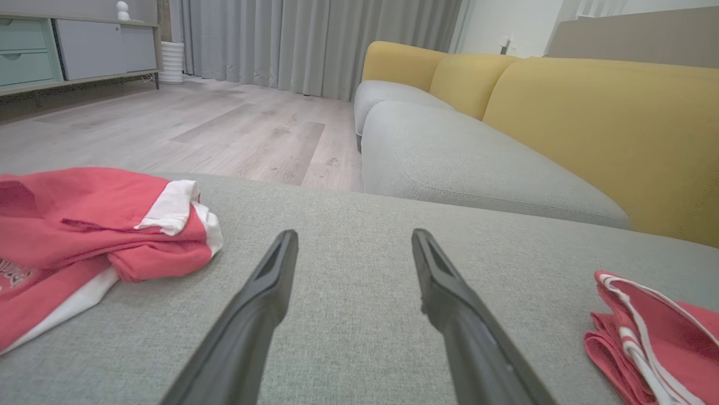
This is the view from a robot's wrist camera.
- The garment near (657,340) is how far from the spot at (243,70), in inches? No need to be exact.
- 152 inches.
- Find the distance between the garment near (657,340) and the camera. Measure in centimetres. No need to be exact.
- 19 centimetres.
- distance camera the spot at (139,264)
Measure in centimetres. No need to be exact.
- 18 centimetres.
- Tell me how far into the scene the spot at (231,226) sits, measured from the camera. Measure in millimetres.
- 277 millimetres.
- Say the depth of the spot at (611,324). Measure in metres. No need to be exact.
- 0.21 metres.
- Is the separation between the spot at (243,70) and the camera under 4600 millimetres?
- Yes.
